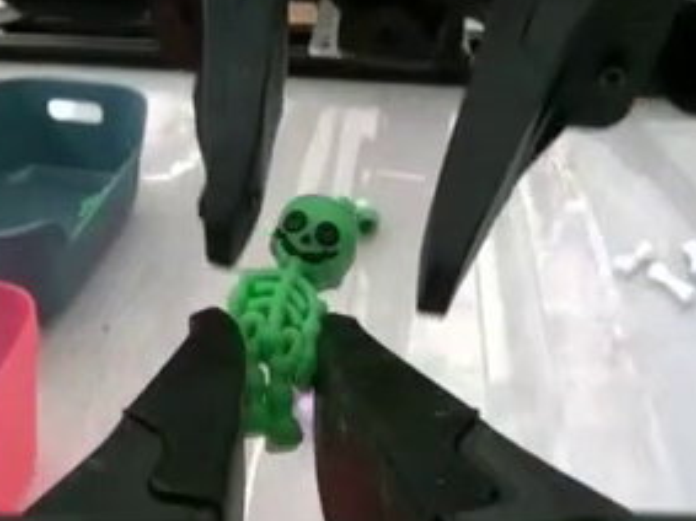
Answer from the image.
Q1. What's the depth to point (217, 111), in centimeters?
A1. 11.8 cm

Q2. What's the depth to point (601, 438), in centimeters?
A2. 32.5 cm

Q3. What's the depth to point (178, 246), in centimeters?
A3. 40.7 cm

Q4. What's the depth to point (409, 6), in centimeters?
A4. 16.8 cm

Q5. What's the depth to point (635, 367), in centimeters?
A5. 35.9 cm

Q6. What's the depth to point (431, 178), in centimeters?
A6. 47.6 cm

